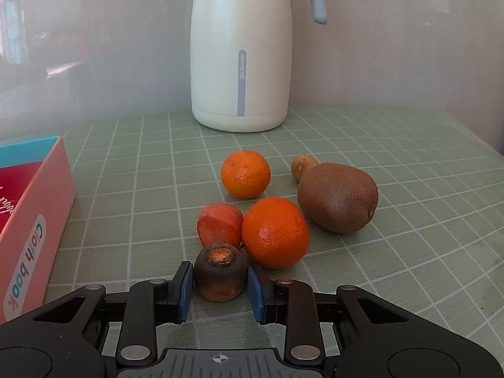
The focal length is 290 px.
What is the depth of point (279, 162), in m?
0.277
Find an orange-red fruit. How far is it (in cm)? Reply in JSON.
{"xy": [219, 221], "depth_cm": 16.7}
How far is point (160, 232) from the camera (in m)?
0.197
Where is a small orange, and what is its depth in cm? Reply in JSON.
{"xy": [245, 172], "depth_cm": 21.0}
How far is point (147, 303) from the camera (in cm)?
8.4
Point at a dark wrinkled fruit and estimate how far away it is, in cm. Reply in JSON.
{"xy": [219, 273], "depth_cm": 13.6}
